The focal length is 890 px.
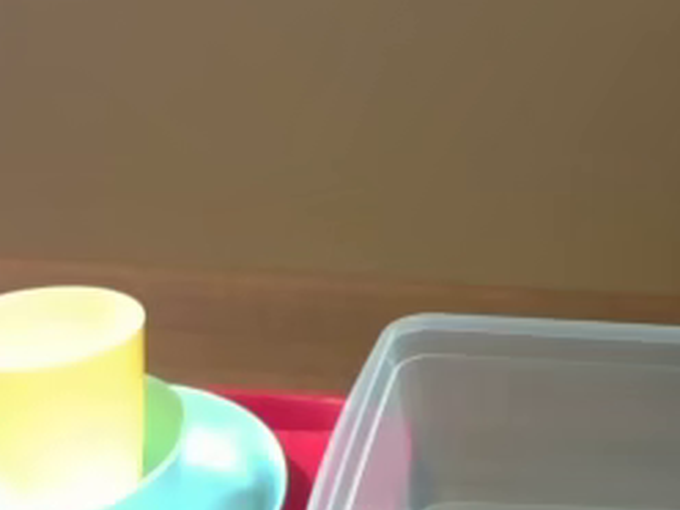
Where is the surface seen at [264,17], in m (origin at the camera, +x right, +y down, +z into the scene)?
(-0.043, -0.149, 0.592)

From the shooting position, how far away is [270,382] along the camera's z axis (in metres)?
0.509

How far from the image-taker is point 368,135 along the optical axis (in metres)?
0.604

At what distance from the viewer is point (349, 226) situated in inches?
24.91

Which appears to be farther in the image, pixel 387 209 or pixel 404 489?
pixel 387 209

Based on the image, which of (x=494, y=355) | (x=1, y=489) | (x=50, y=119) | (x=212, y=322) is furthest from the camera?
(x=50, y=119)

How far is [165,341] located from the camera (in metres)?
0.562

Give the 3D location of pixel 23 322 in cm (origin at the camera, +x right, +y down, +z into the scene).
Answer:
(-11.9, 2.7, 38.0)

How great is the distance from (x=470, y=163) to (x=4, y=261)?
13.04 inches

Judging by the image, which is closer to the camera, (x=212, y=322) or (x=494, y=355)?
(x=494, y=355)

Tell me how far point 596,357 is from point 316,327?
267 mm

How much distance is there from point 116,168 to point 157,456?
0.317 metres

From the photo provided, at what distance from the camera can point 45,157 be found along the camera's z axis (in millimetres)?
665

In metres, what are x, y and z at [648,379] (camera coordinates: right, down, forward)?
(0.119, 0.048, 0.329)

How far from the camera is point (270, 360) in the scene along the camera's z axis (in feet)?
1.747

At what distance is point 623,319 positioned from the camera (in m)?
0.562

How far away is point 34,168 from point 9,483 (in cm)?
34.3

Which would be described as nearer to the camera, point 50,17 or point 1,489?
point 1,489

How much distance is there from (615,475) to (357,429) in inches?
5.15

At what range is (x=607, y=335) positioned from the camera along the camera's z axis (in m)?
0.328

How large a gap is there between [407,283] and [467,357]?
0.944 ft

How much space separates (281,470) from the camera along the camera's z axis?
38.6 cm

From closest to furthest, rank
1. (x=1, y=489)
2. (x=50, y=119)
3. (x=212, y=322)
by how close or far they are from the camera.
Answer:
(x=1, y=489) < (x=212, y=322) < (x=50, y=119)
